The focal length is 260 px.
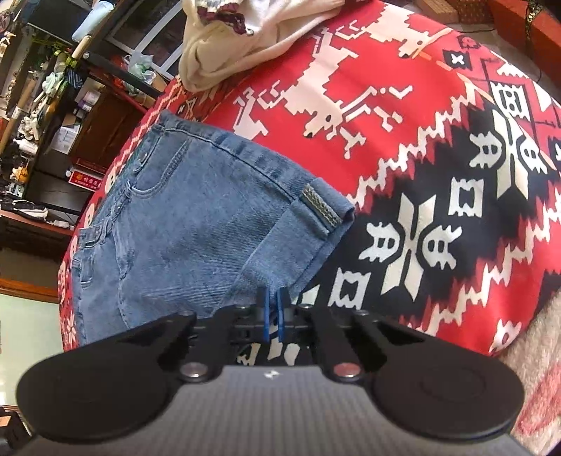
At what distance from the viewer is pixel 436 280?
0.12 metres

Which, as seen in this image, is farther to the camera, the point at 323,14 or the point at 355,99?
the point at 323,14

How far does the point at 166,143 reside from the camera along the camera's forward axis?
1.024 ft

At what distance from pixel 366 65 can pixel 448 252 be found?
167mm

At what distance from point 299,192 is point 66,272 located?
737mm

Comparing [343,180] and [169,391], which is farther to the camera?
[343,180]

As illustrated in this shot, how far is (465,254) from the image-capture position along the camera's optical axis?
0.383 feet

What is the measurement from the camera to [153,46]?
44.50 inches

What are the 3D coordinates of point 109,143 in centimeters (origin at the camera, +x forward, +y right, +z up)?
(131.6, -99.9, 53.8)

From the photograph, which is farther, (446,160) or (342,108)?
(342,108)

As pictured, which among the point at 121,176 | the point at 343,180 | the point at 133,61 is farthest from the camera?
the point at 133,61

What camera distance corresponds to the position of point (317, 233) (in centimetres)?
16.9

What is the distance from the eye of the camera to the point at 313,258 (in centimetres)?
17.0

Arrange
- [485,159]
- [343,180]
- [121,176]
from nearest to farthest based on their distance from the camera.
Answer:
[485,159] → [343,180] → [121,176]

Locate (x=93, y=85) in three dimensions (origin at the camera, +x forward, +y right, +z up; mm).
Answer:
(1026, -993, 812)

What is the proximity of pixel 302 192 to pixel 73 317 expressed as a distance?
623 mm

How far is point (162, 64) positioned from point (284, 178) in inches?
62.63

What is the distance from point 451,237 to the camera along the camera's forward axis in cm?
12.4

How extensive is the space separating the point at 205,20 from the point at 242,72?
8.7 centimetres

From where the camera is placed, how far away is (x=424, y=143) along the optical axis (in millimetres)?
143

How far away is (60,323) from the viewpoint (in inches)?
21.55

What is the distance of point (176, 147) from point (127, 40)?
143.5 centimetres

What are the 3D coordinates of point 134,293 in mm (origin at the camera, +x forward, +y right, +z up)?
(271, -161, -74)
